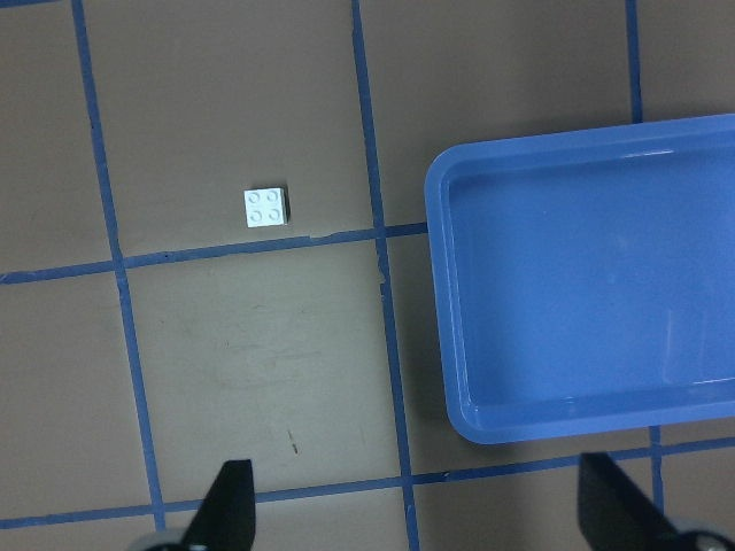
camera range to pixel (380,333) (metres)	0.50
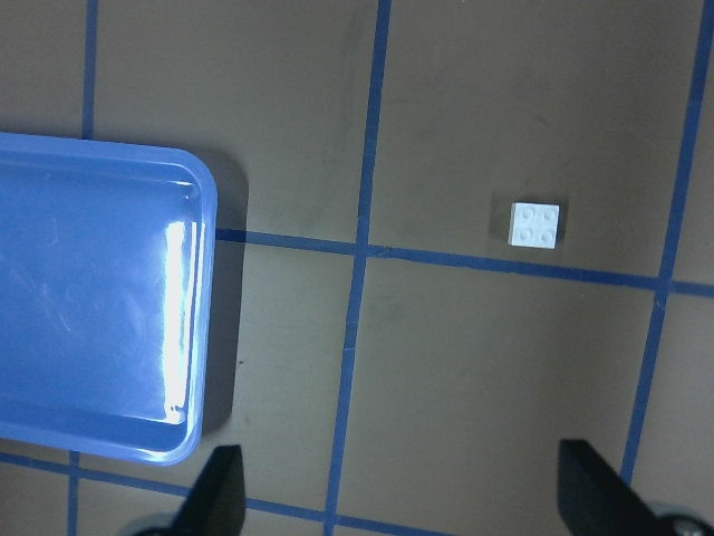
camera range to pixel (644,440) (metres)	0.42
